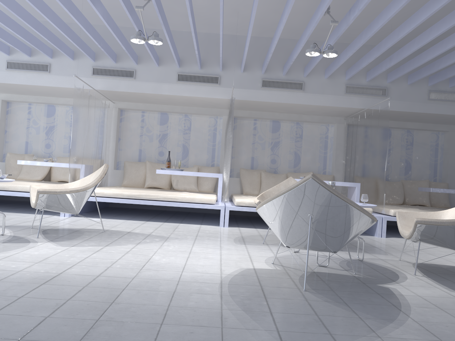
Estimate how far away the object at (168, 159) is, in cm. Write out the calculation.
Edges: (169, 150), (168, 168)
Physical size ≈ 28.6 cm
Apparent size = √((169 - 168)² + (168 - 150)²) = 18 px
Focal length ≈ 390 px
Distance = focal length · physical size / apparent size = 390 · 28.6 / 18 = 619.7 cm
